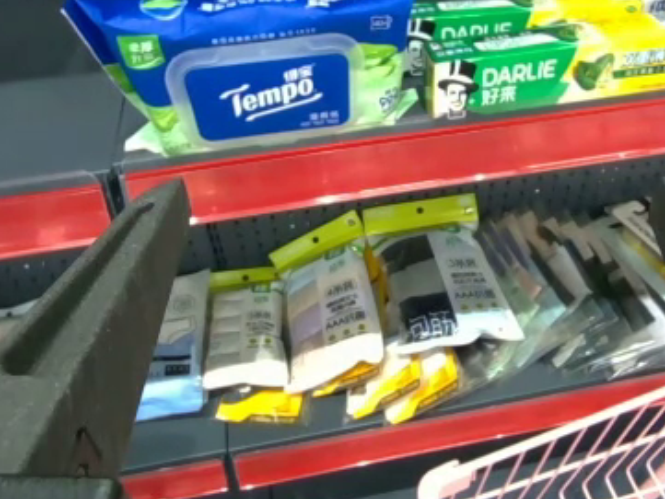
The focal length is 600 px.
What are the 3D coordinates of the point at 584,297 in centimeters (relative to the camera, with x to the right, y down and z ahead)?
(43.1, 8.2, 101.0)

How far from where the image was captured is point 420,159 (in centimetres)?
45.0

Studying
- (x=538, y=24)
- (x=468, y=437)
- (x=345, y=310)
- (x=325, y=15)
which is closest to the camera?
(x=325, y=15)

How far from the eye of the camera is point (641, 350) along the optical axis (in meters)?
0.988

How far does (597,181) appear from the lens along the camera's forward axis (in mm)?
998

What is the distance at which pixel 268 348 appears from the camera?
2.486 feet

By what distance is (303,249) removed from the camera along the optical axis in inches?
34.18

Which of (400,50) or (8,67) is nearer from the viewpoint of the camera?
(400,50)

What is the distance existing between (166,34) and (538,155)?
297mm

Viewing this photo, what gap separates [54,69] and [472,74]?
341 millimetres

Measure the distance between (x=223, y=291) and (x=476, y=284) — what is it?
353 mm

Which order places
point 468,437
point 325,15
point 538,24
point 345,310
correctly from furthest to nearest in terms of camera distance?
1. point 468,437
2. point 345,310
3. point 538,24
4. point 325,15

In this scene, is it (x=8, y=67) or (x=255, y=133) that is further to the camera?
(x=8, y=67)

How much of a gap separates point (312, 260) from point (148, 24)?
550 mm

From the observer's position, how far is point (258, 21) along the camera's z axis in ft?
1.133

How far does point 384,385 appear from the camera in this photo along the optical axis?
2.718 feet

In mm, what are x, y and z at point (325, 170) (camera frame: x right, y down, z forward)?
(-4, -57, 433)

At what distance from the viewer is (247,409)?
0.818 m

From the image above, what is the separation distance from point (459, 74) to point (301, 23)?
129 mm

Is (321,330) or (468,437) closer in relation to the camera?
(321,330)

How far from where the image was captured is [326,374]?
803mm

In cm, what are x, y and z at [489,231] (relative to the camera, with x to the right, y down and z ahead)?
(25.7, -3.0, 97.7)

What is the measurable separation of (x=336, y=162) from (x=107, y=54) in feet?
0.532
